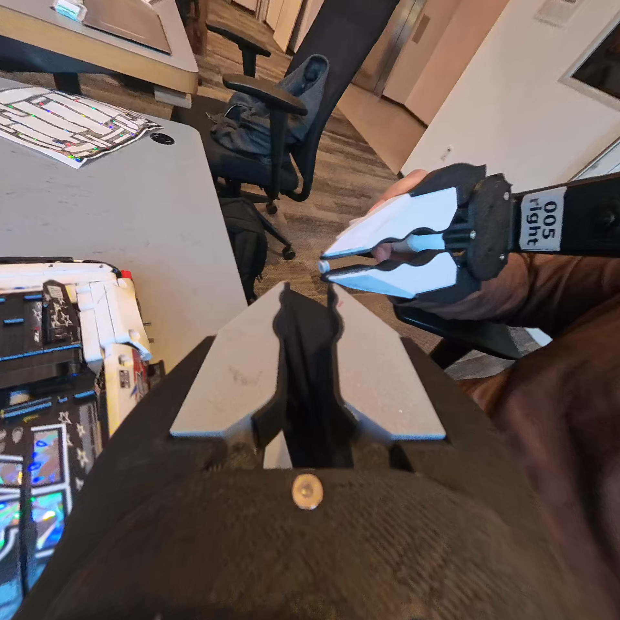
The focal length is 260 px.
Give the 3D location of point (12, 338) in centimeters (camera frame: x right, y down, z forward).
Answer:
(-16.7, 1.6, 14.6)

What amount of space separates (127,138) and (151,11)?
1.081 ft

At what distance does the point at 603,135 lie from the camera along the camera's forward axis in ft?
5.115

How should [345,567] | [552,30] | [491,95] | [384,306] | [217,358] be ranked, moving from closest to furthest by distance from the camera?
[345,567], [217,358], [384,306], [552,30], [491,95]

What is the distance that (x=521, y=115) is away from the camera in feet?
6.330

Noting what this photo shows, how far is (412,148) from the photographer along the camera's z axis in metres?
3.628

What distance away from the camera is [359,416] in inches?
2.66

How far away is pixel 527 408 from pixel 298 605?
29.8 centimetres

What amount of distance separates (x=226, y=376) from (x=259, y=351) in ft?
0.045

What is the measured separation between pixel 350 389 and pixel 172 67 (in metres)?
0.582

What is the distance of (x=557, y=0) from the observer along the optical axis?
5.693 ft

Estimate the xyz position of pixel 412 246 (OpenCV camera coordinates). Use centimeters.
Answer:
(8.0, -4.9, 20.4)

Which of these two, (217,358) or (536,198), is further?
(536,198)

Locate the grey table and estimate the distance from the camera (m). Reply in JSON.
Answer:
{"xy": [117, 208], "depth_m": 0.305}

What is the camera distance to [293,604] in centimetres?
3.8

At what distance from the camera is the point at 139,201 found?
323 millimetres

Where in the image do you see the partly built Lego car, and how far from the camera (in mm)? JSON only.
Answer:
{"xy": [100, 322], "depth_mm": 173}

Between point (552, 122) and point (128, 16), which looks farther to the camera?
point (552, 122)

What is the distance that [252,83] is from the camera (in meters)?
0.702
